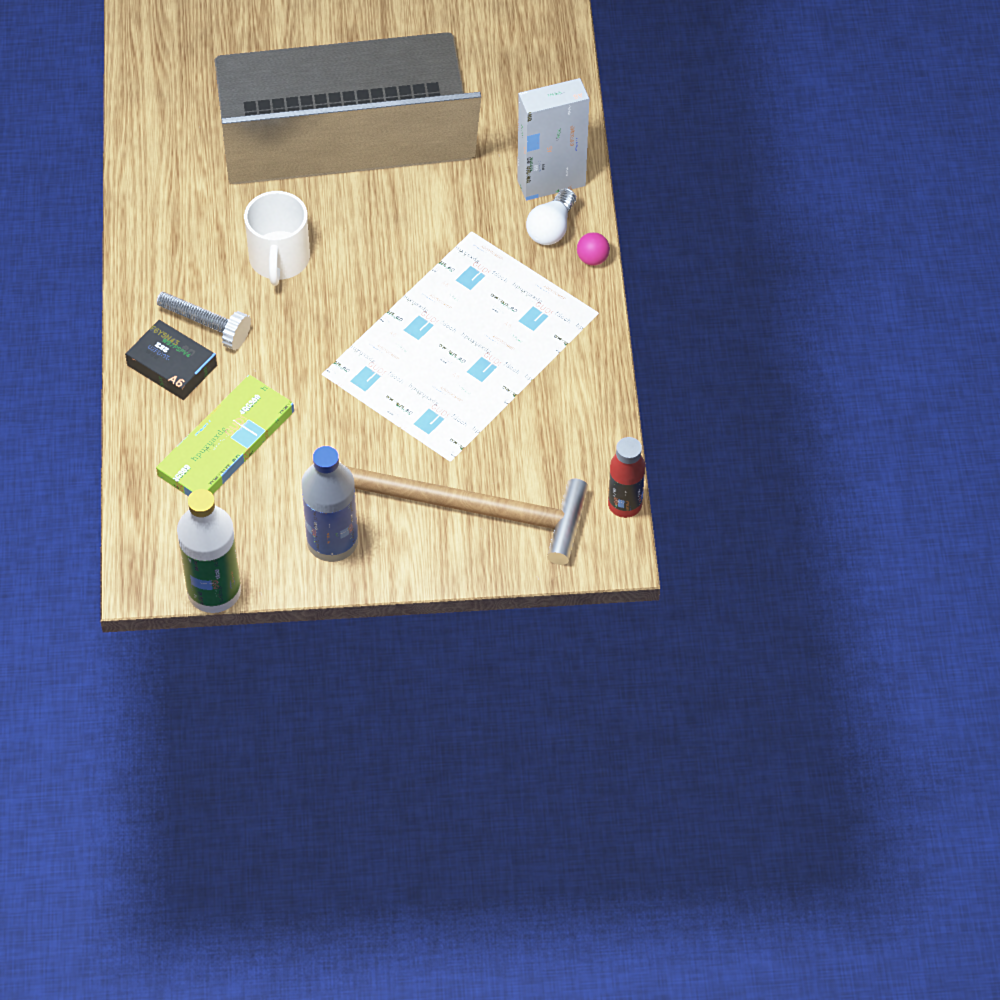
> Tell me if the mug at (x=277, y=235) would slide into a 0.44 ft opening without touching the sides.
yes
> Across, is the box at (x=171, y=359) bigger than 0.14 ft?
yes
